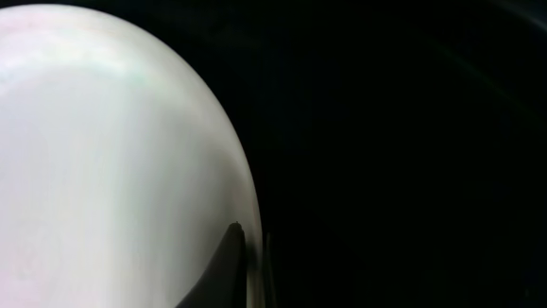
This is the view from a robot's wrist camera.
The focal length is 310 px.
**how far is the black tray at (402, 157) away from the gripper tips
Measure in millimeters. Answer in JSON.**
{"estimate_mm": 57}

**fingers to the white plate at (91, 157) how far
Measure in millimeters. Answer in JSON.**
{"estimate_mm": 71}

